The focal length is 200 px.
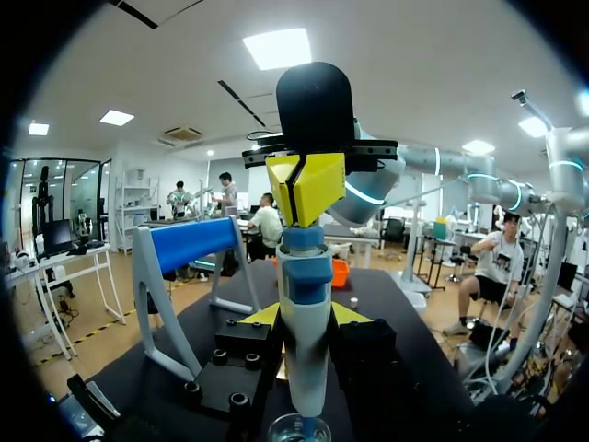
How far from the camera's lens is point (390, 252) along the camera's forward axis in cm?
449.0

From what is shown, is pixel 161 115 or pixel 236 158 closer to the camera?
pixel 161 115

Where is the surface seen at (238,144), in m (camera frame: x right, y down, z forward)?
(-1.595, -2.117, 4.278)

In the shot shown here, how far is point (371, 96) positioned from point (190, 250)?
287.3cm

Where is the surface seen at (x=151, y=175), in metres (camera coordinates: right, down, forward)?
(-3.898, -1.408, 3.728)

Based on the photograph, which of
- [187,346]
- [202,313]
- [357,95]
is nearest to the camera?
[187,346]

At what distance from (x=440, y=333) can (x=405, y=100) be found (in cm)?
290.2

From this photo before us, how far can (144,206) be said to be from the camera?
139.66 inches

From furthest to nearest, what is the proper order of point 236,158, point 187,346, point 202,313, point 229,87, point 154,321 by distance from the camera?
1. point 236,158
2. point 229,87
3. point 154,321
4. point 202,313
5. point 187,346

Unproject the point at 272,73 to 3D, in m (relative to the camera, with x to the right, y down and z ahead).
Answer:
(-0.365, -1.851, 1.730)

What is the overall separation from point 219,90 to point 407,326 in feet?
9.928

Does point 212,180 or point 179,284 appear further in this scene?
point 212,180

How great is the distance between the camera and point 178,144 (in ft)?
12.783

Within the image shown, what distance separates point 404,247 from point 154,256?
18.136ft

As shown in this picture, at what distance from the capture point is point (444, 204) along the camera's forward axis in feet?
16.618

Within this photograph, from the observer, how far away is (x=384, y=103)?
2.266 metres

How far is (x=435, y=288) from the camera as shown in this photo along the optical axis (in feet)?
7.444

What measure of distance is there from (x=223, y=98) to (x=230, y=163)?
3720 millimetres

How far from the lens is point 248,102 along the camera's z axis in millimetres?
2461

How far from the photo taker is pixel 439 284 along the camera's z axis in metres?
2.536

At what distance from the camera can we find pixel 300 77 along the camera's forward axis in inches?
5.32

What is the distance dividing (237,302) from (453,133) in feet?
13.648

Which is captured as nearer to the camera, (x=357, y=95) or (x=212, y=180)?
(x=357, y=95)
